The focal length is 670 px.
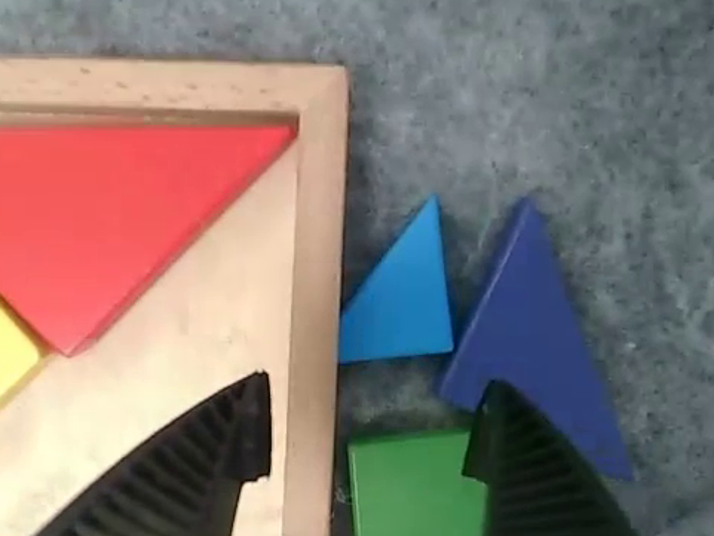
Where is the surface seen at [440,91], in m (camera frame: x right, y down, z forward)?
(0.018, -0.040, 0.154)

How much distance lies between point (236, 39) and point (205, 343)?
2.70 inches

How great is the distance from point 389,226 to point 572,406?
5.5 centimetres

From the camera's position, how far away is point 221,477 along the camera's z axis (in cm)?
9.8

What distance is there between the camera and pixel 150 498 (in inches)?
3.58

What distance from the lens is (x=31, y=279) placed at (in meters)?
0.141

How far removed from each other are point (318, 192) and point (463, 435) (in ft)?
0.202

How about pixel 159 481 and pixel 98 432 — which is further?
pixel 98 432

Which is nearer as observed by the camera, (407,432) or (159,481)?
(159,481)

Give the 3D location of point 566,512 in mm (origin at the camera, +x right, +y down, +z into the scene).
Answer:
(28, 33, 94)

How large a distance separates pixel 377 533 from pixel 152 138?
0.098 m

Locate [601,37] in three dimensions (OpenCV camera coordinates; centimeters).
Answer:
(5.4, -5.1, 15.7)

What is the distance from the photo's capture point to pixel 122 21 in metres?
0.150

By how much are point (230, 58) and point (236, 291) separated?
0.053m

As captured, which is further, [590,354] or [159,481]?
[590,354]

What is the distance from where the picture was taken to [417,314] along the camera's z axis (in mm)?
147

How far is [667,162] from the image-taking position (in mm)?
158

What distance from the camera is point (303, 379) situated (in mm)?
144

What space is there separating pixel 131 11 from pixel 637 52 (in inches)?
4.46

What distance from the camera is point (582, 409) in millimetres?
150

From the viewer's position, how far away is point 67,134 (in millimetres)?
141
